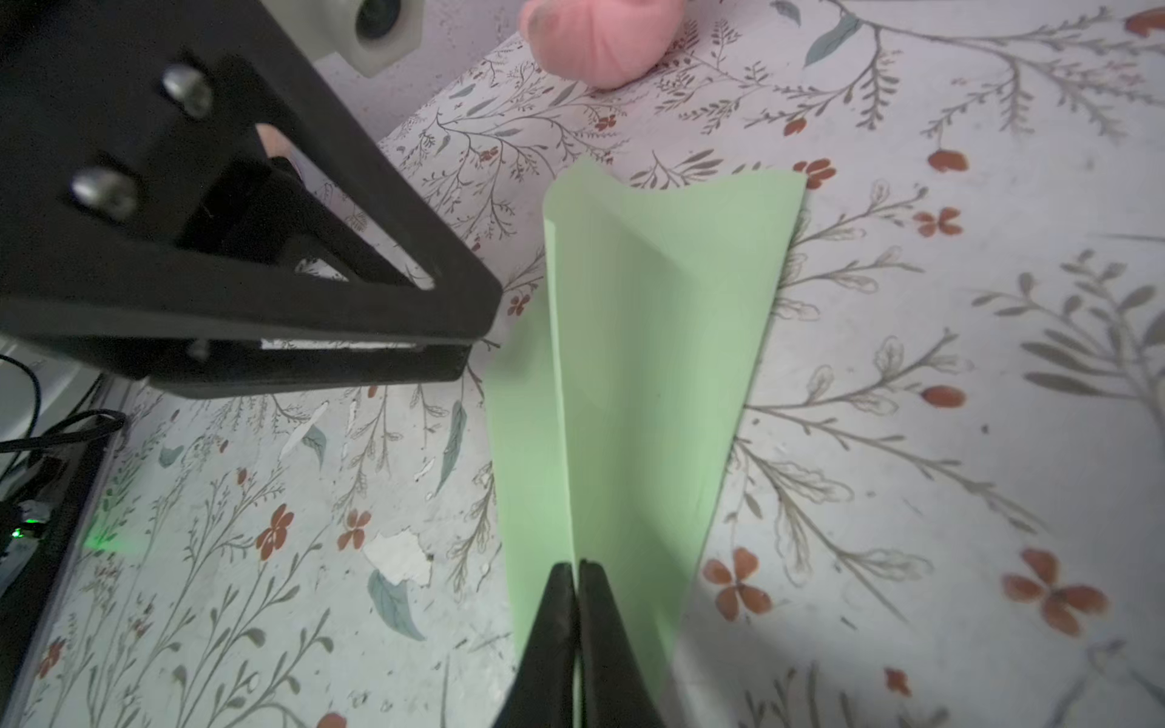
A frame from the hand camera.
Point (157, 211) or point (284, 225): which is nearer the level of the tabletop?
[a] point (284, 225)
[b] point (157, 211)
a
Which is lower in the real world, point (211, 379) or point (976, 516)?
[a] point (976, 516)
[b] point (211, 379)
a
